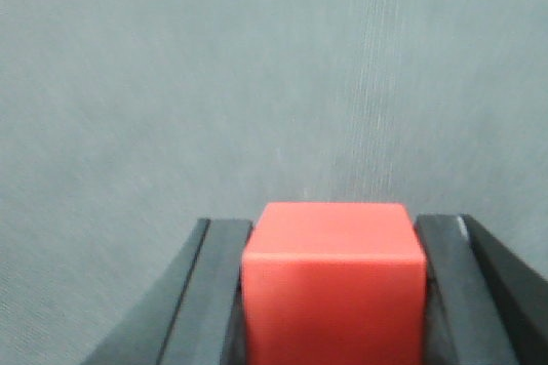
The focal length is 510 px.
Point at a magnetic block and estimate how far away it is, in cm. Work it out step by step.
Position in the image: (334, 273)
Endpoints: (242, 289), (425, 289)
Span in the image = 425 - 242 = 183 px
Real span: about 3.3 cm
Depth = focal length * real span / span in the image = 510 * 3.3 / 183 = 9.2 cm
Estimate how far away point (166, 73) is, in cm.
35.1
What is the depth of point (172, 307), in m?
0.083
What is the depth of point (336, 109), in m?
0.327
